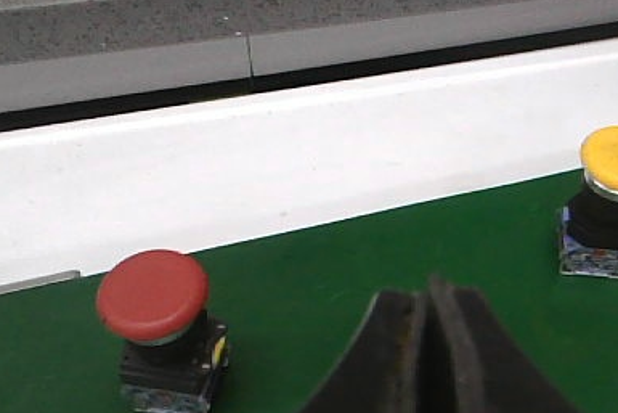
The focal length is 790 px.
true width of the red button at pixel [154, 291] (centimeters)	3.7
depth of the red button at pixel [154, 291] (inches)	11.4
